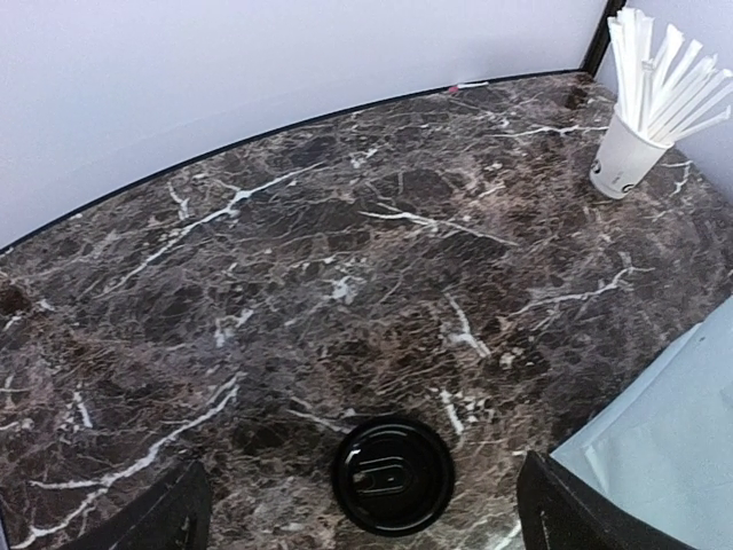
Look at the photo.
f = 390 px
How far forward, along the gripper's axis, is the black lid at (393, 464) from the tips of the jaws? 12.5 centimetres
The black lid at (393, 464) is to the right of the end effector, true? yep
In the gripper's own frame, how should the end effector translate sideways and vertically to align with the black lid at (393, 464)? 2.4 centimetres to the right / 14.8 centimetres down
